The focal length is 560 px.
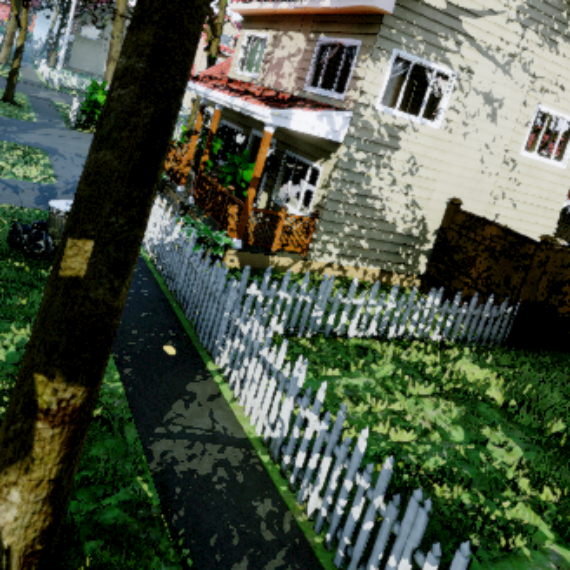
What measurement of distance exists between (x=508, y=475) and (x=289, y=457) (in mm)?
3098

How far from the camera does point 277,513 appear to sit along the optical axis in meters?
5.91

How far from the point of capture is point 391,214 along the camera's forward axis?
44.1 ft

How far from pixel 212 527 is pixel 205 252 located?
23.2 feet

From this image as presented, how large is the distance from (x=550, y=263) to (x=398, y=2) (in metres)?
6.43

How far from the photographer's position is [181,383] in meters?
7.51

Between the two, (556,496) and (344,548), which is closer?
(344,548)

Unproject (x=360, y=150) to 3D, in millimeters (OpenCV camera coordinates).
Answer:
(1725, -3090, 12267)

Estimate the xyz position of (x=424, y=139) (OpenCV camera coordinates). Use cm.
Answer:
(337, -352, 1294)

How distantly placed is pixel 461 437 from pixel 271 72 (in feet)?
36.9

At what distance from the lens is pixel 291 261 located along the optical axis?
12711 millimetres

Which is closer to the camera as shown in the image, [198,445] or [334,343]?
[198,445]

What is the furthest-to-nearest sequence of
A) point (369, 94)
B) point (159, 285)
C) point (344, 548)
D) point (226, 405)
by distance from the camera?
point (369, 94), point (159, 285), point (226, 405), point (344, 548)

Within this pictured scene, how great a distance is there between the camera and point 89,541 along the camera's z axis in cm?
501

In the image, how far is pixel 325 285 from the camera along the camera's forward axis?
9541mm

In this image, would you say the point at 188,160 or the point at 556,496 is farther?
the point at 188,160

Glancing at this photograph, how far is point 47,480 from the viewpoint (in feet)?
13.2

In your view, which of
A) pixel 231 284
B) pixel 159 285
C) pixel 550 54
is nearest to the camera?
pixel 231 284

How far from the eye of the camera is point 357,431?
757cm

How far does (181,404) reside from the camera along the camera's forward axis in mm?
7095

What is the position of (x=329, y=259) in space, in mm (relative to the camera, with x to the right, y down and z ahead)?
(1047, -669, 13145)

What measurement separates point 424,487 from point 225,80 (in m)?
13.2

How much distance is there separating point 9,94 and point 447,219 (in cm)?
2169
